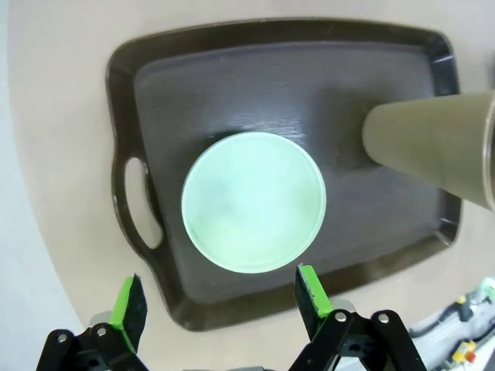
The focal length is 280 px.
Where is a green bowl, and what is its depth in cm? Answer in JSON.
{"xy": [253, 201], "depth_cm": 26.2}
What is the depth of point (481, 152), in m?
0.12
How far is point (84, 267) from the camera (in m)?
0.27
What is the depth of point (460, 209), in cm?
30.2
